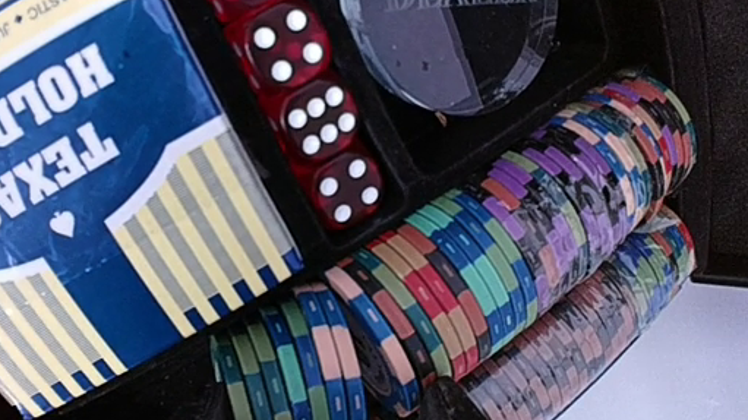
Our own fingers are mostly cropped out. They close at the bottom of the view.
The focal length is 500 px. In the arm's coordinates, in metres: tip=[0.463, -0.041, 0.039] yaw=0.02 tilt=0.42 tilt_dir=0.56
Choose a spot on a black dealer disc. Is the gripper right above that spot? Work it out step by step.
Black dealer disc: pixel (450, 10)
Where the gripper would land: (323, 403)
Gap right in the image ≈ 0.041 m
Gap up in the image ≈ 0.077 m
Image right, in the arm's axes = (cos(yaw), sin(yaw)) = (cos(0.02), sin(0.02)) = (1.000, 0.020)
Image up, in the arm's axes = (-sin(yaw), cos(yaw)) = (-0.020, 1.000)
Move = gap right × image right + gap up × image up = 0.041 × (1.000, 0.020) + 0.077 × (-0.020, 1.000) = (0.039, 0.078) m
New position = tip + move = (0.463, -0.041) + (0.039, 0.078) = (0.502, 0.037) m
Length of the move = √(0.039² + 0.078²) = 0.087 m
Lined up (within 0.02 m)? 0.087 ≥ 0.02, so no
